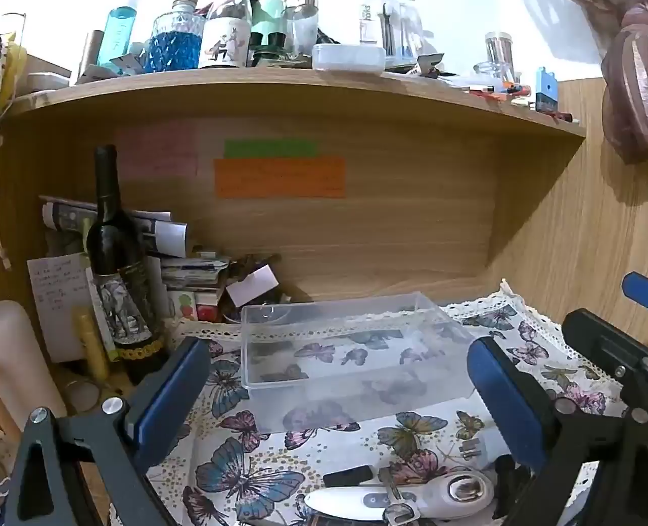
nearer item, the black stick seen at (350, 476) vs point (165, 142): black stick seen at (350, 476)
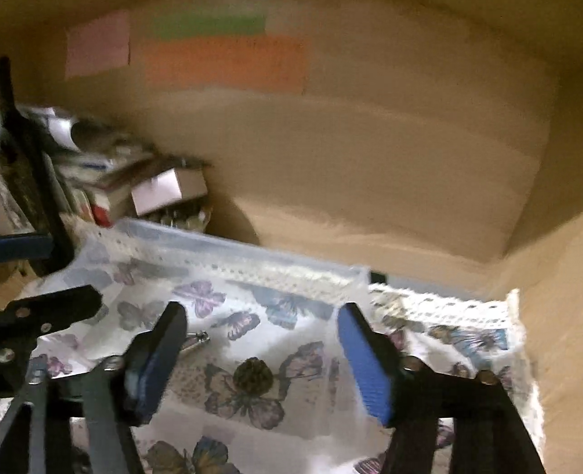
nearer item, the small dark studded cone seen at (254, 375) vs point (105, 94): small dark studded cone seen at (254, 375)
